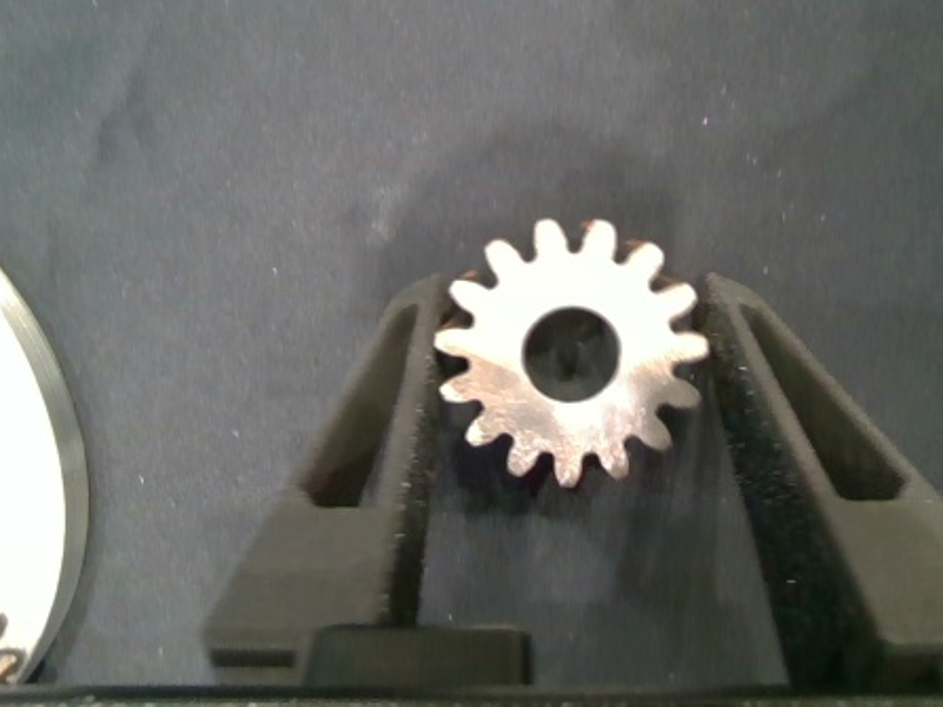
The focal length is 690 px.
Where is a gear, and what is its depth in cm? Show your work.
Pixel: (572, 281)
Edges: (548, 219), (588, 452)
Span in the image = √((588 − 548)² + (452 − 219)²) = 236 px
Real span ≈ 3.8 cm
Distance = focal length × real span / span in the image = 690 × 3.8 / 236 = 11.1 cm
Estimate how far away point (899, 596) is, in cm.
6.5
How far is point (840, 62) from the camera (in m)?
0.122
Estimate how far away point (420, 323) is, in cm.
10.5
